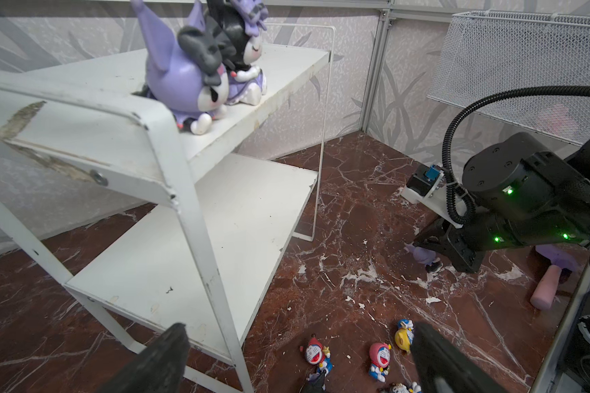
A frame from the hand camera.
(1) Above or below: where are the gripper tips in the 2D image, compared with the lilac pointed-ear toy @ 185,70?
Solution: Below
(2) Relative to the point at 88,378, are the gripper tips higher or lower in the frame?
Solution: Higher
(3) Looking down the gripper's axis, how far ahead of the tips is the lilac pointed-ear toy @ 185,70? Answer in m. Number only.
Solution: 0.045
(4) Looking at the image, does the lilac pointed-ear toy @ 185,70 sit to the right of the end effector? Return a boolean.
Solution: False
